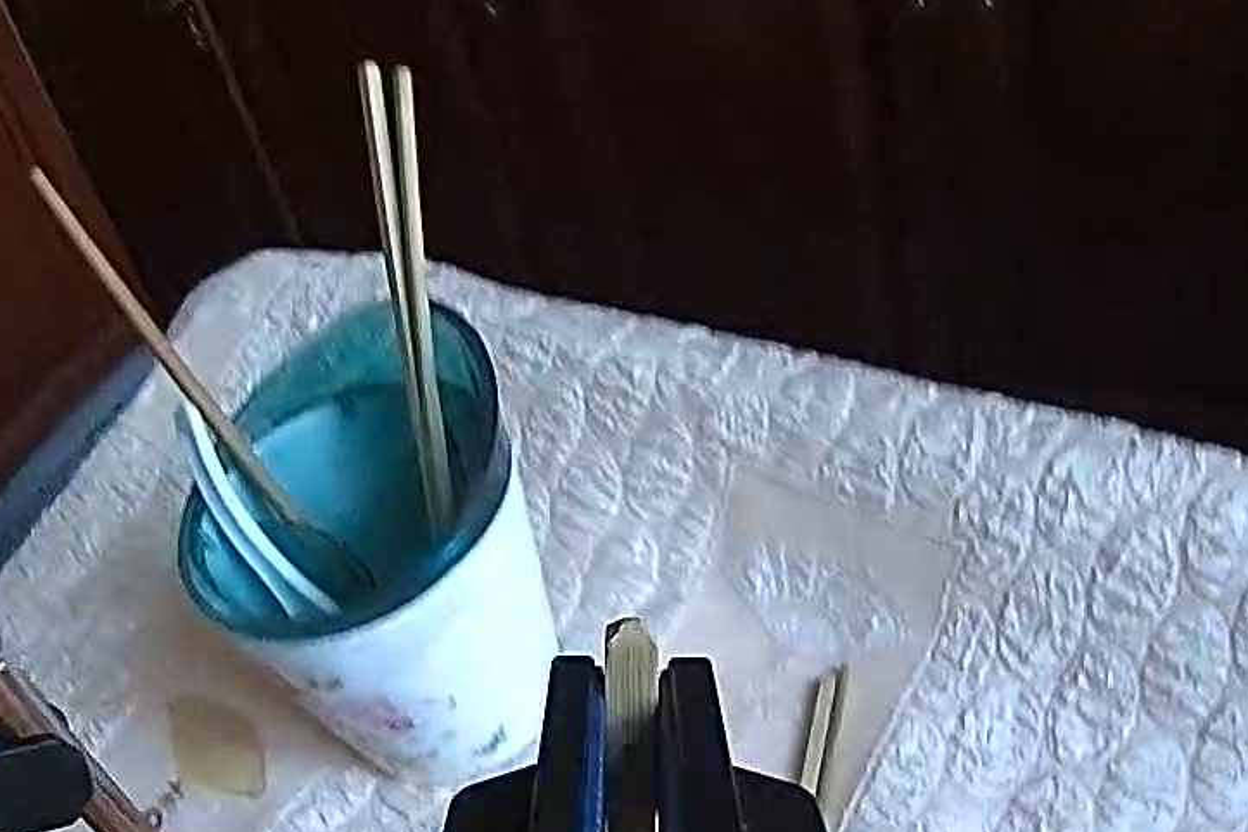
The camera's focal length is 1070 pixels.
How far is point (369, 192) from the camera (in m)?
1.169
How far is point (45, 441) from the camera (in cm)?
140.5
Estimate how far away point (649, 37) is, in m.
0.886
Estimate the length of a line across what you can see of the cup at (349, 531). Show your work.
True size ≈ 16.1 cm
Edge pixels: (306, 343), (407, 779)
Size in pixels = √((407 − 306)² + (779 − 343)²) = 448 px
